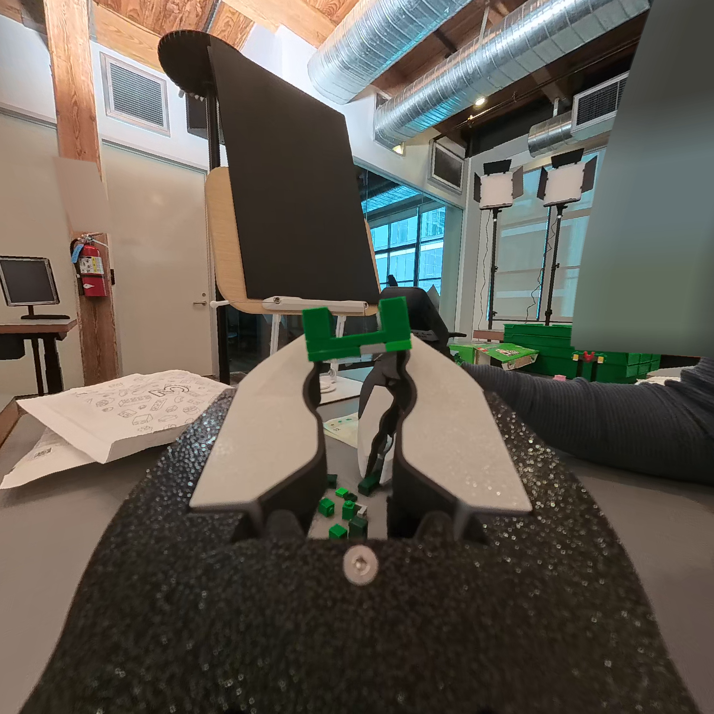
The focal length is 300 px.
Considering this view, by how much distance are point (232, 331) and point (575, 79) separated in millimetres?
4795

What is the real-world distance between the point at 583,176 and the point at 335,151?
2.085 meters

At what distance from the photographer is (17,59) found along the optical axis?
241.3 centimetres

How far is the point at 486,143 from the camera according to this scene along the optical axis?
13.532ft

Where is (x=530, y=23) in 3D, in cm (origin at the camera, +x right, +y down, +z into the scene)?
(118.6, -228.0, 204.9)

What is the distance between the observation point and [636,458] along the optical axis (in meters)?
0.286

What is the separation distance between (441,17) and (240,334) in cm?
354.8

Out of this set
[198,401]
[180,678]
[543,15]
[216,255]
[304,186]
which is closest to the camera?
[180,678]

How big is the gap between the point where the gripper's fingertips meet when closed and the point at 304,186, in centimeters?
53.0

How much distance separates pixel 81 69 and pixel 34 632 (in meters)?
2.840

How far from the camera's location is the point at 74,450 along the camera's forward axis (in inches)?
10.75

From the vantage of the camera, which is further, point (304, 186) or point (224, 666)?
point (304, 186)

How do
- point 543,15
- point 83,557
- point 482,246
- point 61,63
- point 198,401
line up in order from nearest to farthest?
point 83,557 < point 198,401 < point 61,63 < point 543,15 < point 482,246

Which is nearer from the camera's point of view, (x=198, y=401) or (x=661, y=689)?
(x=661, y=689)

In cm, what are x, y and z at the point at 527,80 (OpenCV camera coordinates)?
(174.8, -283.2, 307.2)

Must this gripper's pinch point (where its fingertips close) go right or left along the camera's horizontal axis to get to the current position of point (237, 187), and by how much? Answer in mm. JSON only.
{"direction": "left", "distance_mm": 188}

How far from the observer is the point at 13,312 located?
2.628 m

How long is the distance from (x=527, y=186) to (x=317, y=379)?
527.0 centimetres

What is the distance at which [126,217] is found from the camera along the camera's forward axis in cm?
300.4

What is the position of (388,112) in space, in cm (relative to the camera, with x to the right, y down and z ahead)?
(32.4, -249.1, 305.2)

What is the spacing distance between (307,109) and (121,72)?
3.740 meters

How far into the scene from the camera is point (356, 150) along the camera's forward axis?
3105 millimetres

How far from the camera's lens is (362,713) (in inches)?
1.43

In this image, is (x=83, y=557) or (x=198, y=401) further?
(x=198, y=401)

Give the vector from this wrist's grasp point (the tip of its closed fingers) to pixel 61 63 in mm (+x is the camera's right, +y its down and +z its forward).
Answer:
(-1681, -1666, 1562)

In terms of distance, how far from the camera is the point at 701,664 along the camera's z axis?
0.434ft

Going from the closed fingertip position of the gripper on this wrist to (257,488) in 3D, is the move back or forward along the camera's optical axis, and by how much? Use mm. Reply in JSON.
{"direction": "back", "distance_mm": 79}
